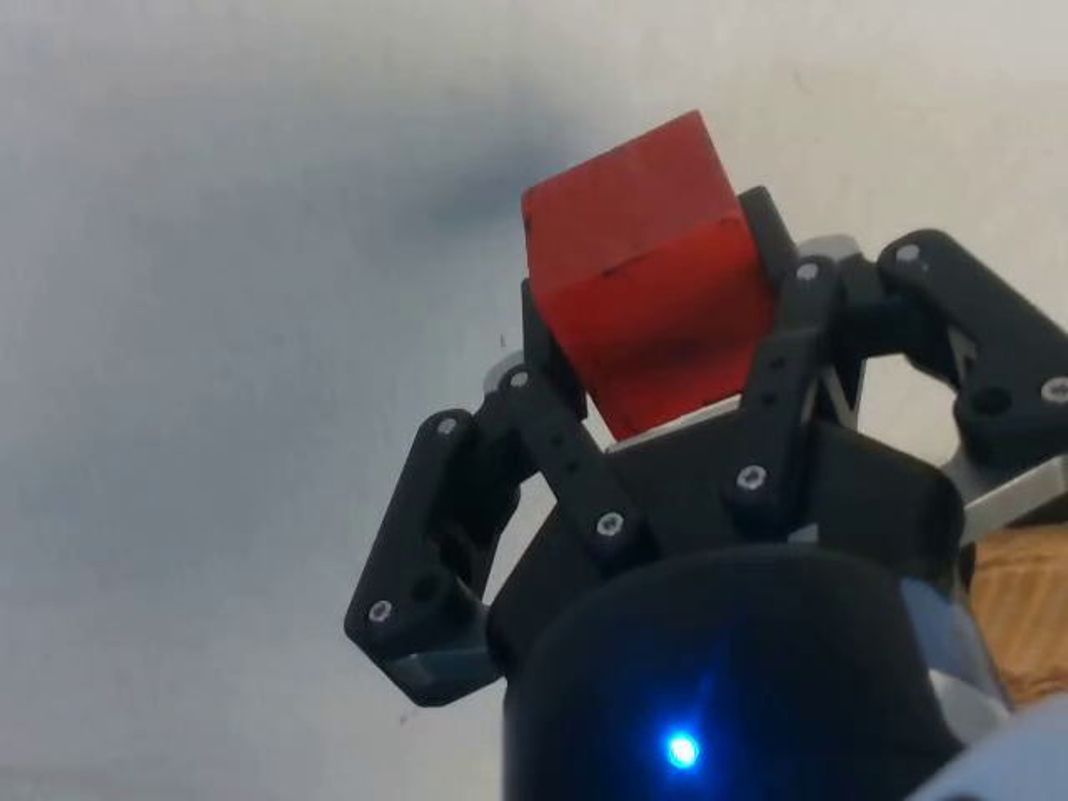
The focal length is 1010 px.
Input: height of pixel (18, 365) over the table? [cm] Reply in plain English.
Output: Relative to the table, the height of pixel (18, 365) is 0.0 cm.
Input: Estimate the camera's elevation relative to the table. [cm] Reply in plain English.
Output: The lens's height over the table is 30.3 cm.
